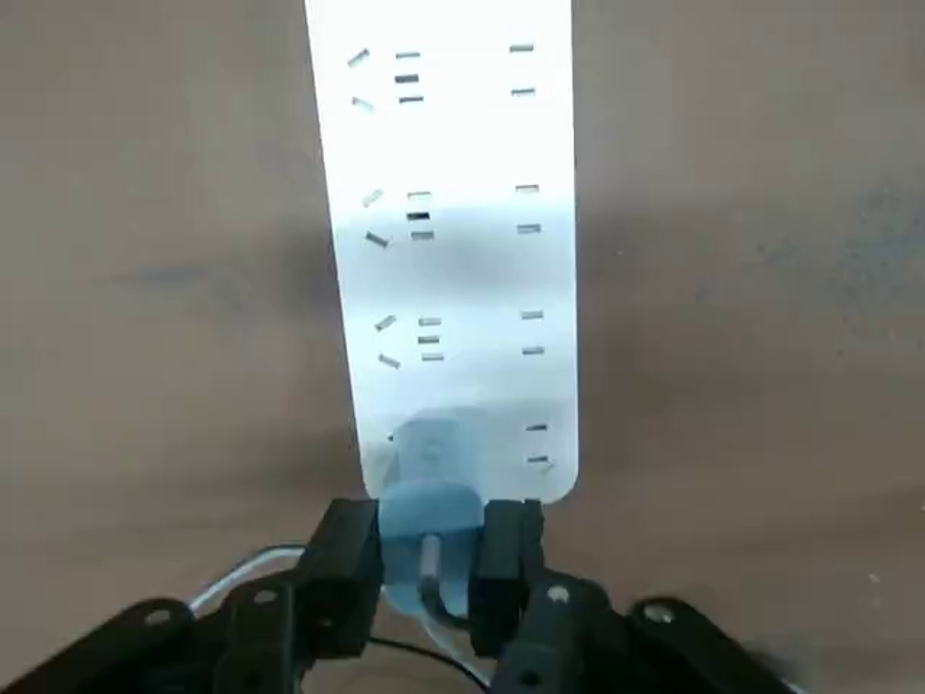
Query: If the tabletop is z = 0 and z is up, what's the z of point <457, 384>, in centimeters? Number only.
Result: 2.3
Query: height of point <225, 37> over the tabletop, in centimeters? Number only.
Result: 0.0
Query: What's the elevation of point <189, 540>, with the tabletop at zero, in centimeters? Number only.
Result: 0.0
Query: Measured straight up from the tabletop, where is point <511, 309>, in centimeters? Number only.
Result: 2.3
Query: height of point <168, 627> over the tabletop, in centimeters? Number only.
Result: 13.5
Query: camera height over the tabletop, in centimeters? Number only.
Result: 21.1
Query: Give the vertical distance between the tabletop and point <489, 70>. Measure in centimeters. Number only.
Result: 1.9
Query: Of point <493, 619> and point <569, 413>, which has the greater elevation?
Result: point <493, 619>
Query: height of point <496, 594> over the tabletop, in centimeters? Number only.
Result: 11.6
